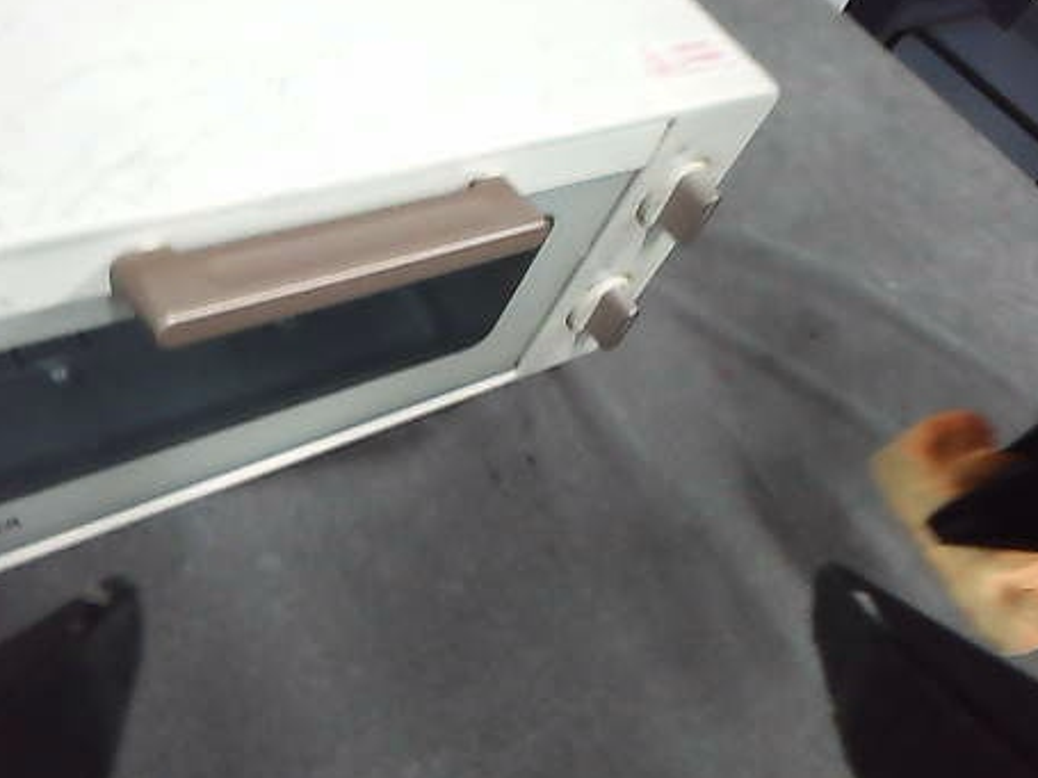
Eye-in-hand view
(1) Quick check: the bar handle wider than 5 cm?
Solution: no
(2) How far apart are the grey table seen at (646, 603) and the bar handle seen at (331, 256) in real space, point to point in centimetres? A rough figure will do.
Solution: approx. 28 cm
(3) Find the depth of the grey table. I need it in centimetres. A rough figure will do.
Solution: approx. 49 cm
